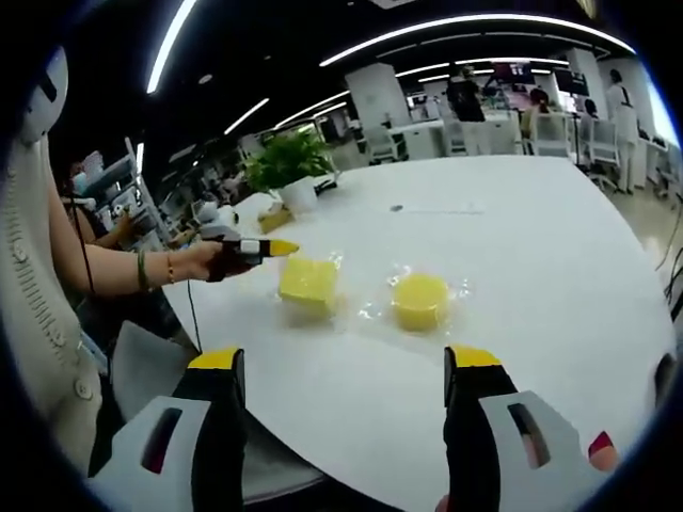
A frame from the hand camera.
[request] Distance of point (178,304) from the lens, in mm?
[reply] Approximately 603 millimeters.
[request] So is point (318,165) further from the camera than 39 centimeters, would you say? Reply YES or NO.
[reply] YES
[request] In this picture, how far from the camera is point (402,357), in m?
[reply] 0.256 meters.
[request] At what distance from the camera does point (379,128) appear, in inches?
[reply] Roughly 120.9 inches.
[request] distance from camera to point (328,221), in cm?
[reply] Point (328,221) sits about 72.1 centimeters away.
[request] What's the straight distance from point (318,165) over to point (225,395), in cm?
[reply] That's roughly 87.5 centimeters.
